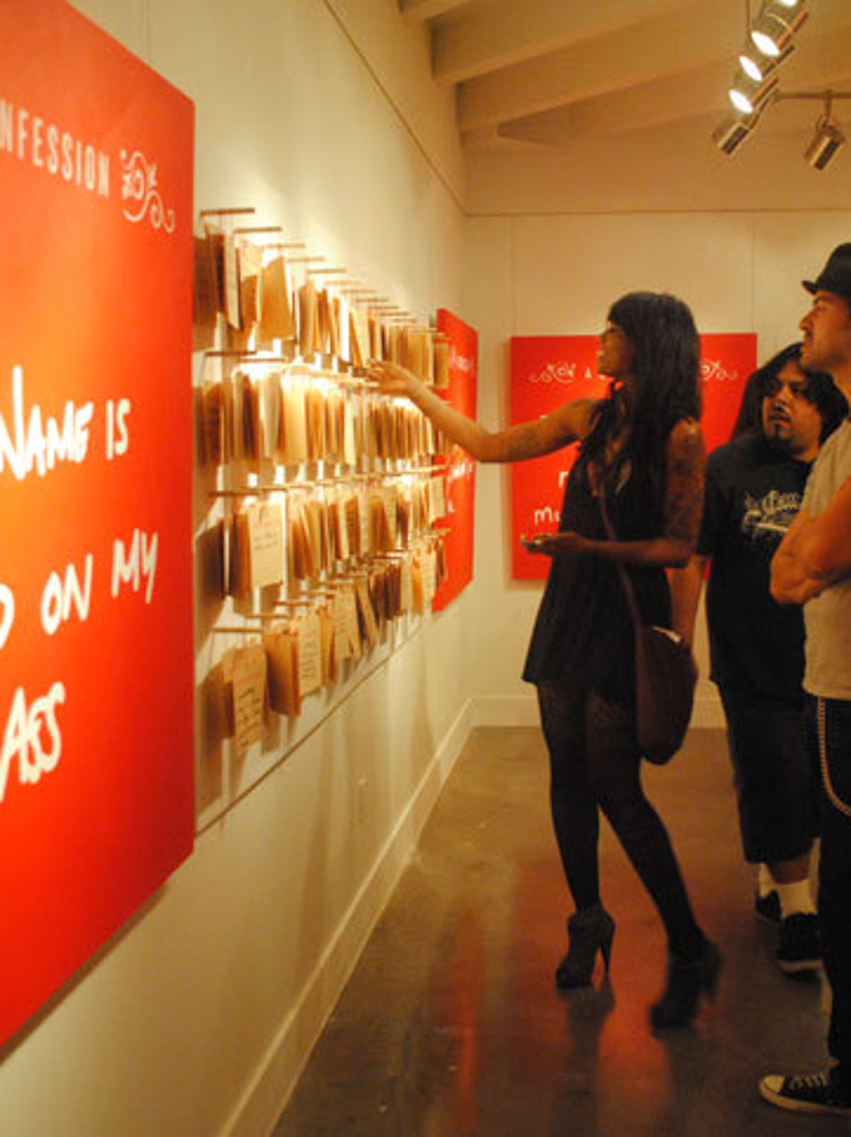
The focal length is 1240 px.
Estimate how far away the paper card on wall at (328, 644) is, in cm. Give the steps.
Opposite edges: (325, 603), (330, 684)
Actual size ≈ 17.4 cm
Size in the image = √((330 − 325)² + (684 − 603)²) = 81 px
Distance from the camera = focal length × actual size / size in the image = 1240 × 17.4 / 81 = 266.4 cm
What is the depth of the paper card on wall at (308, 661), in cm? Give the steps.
Opposite edges: (307, 614), (310, 696)
Actual size ≈ 16.3 cm
Size in the image = √((310 − 307)² + (696 − 614)²) = 82 px
Distance from the camera = focal length × actual size / size in the image = 1240 × 16.3 / 82 = 246.5 cm
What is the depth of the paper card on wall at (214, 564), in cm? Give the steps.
Opposite edges: (210, 523), (214, 601)
Actual size ≈ 13.1 cm
Size in the image = √((214 − 210)² + (601 − 523)²) = 78 px
Distance from the camera = focal length × actual size / size in the image = 1240 × 13.1 / 78 = 208.3 cm
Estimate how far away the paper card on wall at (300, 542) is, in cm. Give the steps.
Opposite edges: (298, 503), (300, 580)
Actual size ≈ 15.4 cm
Size in the image = √((300 − 298)² + (580 − 503)²) = 77 px
Distance from the camera = focal length × actual size / size in the image = 1240 × 15.4 / 77 = 248.0 cm
